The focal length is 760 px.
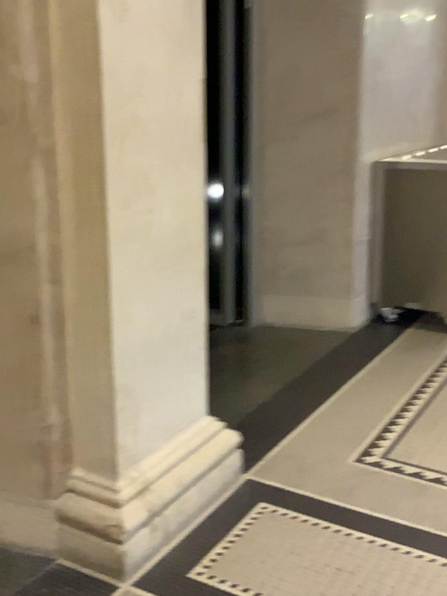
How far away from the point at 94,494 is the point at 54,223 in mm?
849

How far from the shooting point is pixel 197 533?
2608 mm

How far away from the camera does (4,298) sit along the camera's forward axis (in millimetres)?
2301

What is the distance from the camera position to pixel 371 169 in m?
4.54

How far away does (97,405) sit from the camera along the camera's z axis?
7.78 ft

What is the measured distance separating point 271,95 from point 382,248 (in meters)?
1.15

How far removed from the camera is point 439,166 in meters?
4.39

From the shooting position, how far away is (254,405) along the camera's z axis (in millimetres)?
3593

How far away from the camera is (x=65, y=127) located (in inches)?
85.3

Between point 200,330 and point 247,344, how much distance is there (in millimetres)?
1634

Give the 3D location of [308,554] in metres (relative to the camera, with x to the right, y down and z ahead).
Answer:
(0.27, 0.82, 2.49)

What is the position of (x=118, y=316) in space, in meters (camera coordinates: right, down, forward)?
(-0.32, 0.05, 2.33)

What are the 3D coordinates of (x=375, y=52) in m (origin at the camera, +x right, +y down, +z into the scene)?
(0.91, -1.47, 4.48)

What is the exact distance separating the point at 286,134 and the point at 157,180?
211 cm

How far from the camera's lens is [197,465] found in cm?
279

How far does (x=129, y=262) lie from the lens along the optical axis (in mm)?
2372

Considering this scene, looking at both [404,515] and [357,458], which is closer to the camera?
[404,515]

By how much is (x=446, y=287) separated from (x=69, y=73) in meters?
3.02

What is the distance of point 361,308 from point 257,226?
2.70ft
